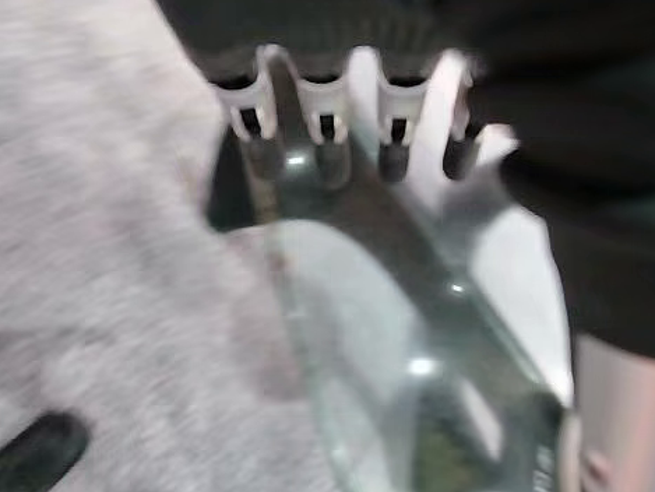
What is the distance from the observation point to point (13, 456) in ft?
1.551

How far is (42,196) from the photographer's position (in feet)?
1.925

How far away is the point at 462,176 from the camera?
0.498 ft

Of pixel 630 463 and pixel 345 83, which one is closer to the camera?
pixel 630 463

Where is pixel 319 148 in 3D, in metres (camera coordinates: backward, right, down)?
(-0.153, -0.003, -0.033)

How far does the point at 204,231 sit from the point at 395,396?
0.466 meters

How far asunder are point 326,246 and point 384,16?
0.799ft

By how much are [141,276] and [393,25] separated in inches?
24.34

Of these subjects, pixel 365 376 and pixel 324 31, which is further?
pixel 365 376

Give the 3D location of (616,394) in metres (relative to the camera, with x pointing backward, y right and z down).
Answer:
(-0.059, 0.042, 0.022)

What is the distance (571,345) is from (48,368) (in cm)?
61.5

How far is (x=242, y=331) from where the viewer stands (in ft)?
2.217

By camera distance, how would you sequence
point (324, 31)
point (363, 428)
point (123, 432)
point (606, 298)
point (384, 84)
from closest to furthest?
1. point (606, 298)
2. point (324, 31)
3. point (384, 84)
4. point (363, 428)
5. point (123, 432)

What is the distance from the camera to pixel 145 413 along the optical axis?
0.576m

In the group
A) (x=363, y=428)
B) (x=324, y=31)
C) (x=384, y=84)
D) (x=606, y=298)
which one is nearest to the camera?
(x=606, y=298)

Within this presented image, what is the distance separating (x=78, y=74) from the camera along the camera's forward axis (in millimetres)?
654

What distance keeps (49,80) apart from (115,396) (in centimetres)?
43.1

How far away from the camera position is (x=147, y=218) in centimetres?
64.9

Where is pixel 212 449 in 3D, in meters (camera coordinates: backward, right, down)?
(-0.606, -0.160, 0.286)

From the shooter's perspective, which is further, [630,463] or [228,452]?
[228,452]

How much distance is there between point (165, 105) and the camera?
710 mm

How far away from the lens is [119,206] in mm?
632

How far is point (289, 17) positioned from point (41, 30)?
29.00 inches
